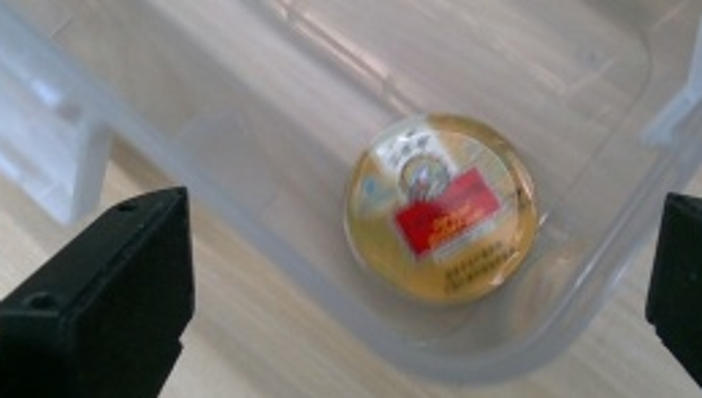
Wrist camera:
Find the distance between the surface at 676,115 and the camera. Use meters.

0.251 m

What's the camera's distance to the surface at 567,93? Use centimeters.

25.3 cm

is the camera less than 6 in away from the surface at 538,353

no

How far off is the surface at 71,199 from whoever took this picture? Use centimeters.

17.9 cm

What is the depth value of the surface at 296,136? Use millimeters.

248 mm

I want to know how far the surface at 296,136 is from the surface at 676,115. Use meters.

0.165 m

